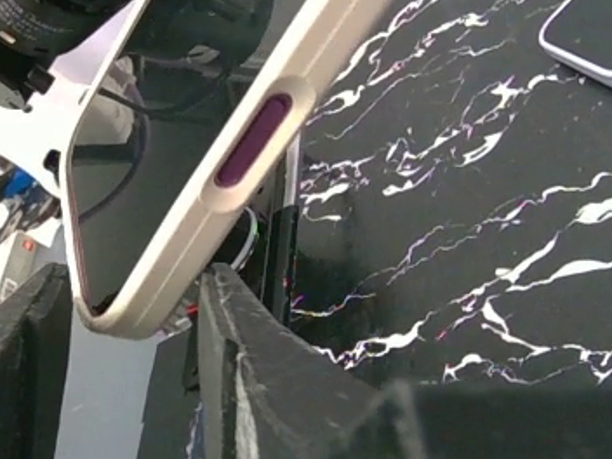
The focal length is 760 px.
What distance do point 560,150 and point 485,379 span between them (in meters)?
0.121

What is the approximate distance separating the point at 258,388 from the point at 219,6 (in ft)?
0.282

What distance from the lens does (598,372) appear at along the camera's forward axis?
31.4cm

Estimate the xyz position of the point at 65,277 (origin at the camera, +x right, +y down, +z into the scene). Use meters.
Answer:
(-0.044, 0.009, 0.133)

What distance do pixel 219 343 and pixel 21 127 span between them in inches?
15.19

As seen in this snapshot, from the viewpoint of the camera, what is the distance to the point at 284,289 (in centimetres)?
48.0

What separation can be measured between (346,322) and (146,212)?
298mm

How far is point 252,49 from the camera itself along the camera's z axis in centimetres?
12.5

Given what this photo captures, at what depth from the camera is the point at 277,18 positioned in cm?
12.1

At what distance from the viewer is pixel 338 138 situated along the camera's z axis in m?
0.537

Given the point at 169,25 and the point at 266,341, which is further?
the point at 169,25

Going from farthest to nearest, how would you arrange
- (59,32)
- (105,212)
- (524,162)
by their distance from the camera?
(524,162)
(59,32)
(105,212)

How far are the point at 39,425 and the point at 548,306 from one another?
0.279m

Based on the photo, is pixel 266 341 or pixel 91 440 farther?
pixel 91 440

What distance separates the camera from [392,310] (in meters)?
0.408

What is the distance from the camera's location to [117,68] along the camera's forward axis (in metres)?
0.176

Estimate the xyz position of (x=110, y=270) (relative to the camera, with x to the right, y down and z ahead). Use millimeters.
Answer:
(-38, 8, 143)

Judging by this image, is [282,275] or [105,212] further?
[282,275]

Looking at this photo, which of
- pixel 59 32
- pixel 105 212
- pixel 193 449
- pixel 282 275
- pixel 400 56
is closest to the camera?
pixel 105 212

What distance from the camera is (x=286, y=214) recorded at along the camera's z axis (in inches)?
20.76

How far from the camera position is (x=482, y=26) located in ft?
1.613

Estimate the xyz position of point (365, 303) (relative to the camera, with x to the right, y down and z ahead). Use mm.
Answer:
(30, 40, 425)

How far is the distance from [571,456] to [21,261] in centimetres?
87.8
